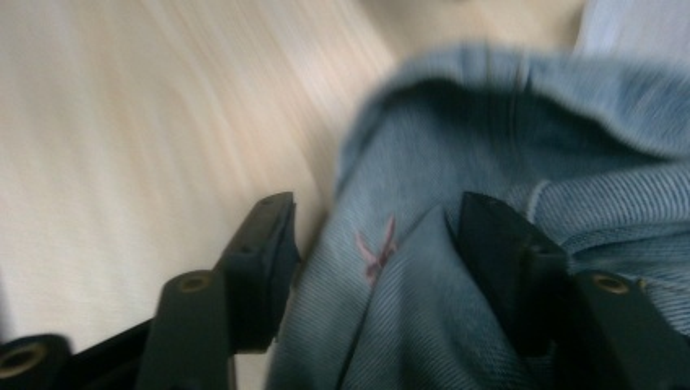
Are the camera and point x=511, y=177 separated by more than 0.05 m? Yes
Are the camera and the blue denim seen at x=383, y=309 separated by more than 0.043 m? Yes
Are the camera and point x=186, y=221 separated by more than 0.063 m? Yes
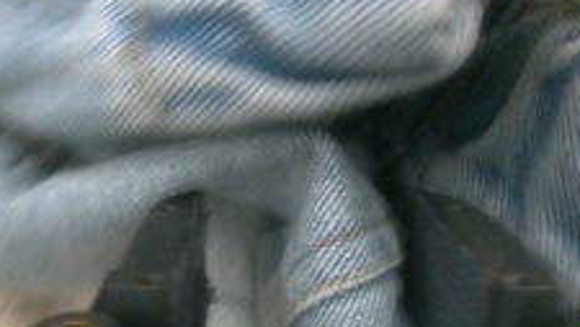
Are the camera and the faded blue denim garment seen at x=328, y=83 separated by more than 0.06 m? Yes
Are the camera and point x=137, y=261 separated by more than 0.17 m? No
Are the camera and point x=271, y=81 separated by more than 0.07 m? Yes
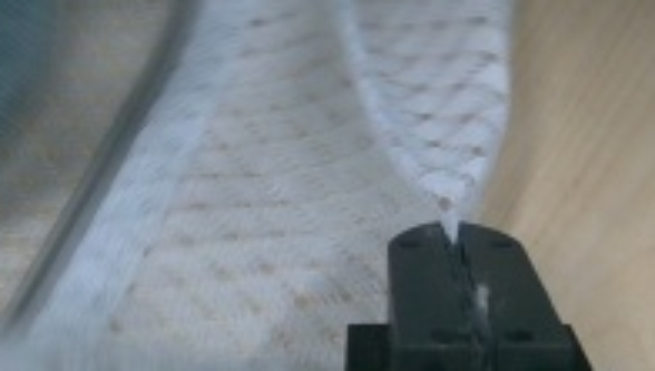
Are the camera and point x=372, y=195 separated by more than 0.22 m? No
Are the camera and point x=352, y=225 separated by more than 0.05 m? Yes
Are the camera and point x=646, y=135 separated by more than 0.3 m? No
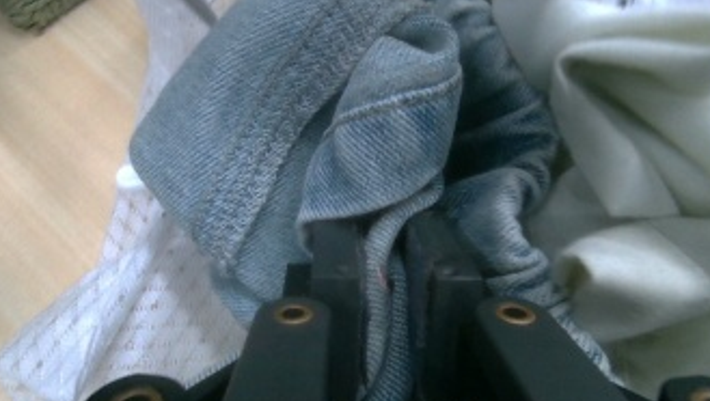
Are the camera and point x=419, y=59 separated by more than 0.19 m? No
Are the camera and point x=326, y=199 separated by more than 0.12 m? No
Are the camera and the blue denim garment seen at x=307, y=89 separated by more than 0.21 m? No
